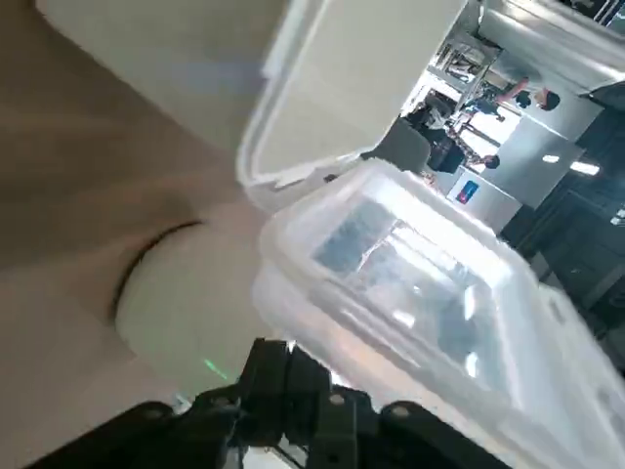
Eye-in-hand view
| point column 551, row 227 camera distance | 578 centimetres |
| point column 68, row 390 compared to point column 251, row 409, nearer | point column 251, row 409 |
| depth of point column 291, row 177 | 16 centimetres |
| 3D dist point column 68, row 390 to point column 251, row 409 | 32 centimetres |
| farther object (point column 117, row 297 | point column 596, row 174) | point column 596, row 174 |
